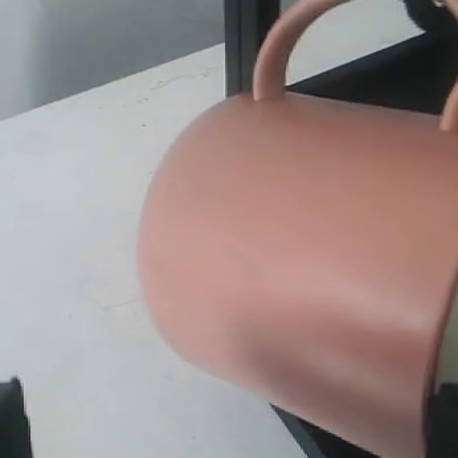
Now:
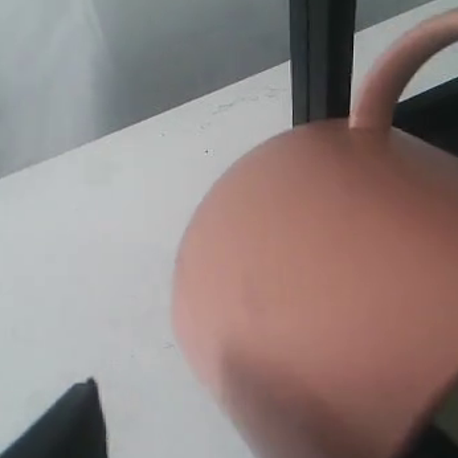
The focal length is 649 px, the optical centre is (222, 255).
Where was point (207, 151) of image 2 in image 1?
[144, 125]
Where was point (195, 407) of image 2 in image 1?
[131, 362]
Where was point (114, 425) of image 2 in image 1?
[52, 380]
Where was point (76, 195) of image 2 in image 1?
[13, 164]
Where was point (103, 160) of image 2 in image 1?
[41, 131]
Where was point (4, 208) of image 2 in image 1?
out of view
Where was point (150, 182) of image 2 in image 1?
[88, 153]
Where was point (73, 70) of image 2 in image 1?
[10, 42]
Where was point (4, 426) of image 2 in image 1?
out of view
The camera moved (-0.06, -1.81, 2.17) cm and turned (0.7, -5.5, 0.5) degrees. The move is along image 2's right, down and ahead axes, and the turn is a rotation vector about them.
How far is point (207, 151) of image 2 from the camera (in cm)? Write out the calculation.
Match in image 1: (144, 125)
Lens distortion: small
Corrected for the turn = (144, 125) rotated by (-0.7, 5.5, -0.5) degrees = (206, 135)
Shift in y = 135 - 151 = -16 px
Pixels from centre = 135 - 255 = -120 px
Depth = (focal length * move down - pixels from centre * move ahead) / shift = (649 * (-1.81) - (-120) * 2.17) / (-16) = (-1174.69 - (-260.4)) / (-16) = -914.29 / (-16) = 57.1 cm
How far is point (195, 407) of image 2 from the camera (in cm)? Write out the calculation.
Match in image 1: (131, 362)
Lens distortion: small
Corrected for the turn = (131, 362) rotated by (-0.7, 5.5, -0.5) degrees = (195, 370)
Shift in y = 370 - 407 = -37 px
Pixels from centre = 370 - 255 = 115 px
Depth = (focal length * move down - pixels from centre * move ahead) / shift = (649 * (-1.81) - 115 * 2.17) / (-37) = (-1174.69 - 249.55) / (-37) = -1424.24 / (-37) = 38.5 cm
